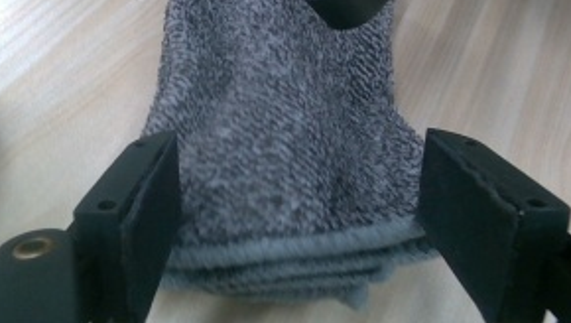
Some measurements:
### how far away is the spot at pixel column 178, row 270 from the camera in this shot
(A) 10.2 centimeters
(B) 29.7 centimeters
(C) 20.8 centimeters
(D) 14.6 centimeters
A

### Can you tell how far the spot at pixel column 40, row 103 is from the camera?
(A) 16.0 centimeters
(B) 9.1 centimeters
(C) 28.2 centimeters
A

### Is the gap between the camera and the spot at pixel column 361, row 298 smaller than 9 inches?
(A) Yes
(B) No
A

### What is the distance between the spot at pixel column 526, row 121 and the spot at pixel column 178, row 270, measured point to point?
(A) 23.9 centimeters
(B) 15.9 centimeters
B

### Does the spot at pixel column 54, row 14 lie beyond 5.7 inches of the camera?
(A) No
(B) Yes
B

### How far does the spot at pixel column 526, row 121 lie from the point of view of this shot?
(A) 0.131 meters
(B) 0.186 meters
B

